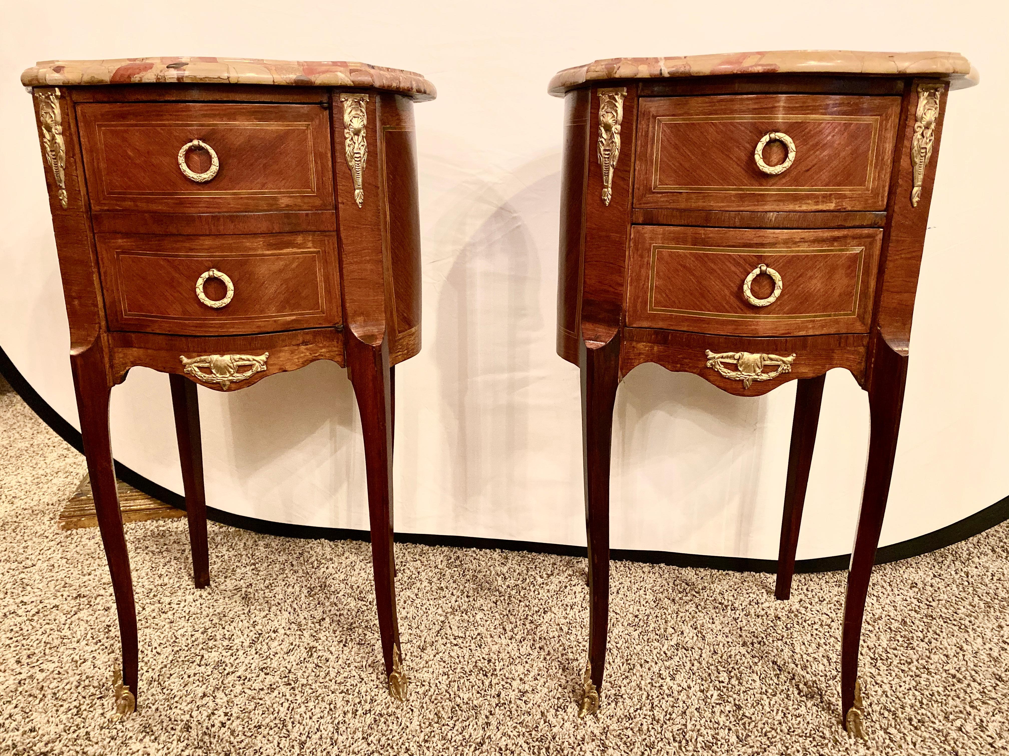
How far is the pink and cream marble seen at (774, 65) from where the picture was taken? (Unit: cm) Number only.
82.2
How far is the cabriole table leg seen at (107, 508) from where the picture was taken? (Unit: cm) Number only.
101.4
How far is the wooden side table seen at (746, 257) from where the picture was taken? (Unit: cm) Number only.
89.1
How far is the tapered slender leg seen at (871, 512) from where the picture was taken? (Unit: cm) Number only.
99.0
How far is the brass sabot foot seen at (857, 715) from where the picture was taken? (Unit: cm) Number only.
103.5
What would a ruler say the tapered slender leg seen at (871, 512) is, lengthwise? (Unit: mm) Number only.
425
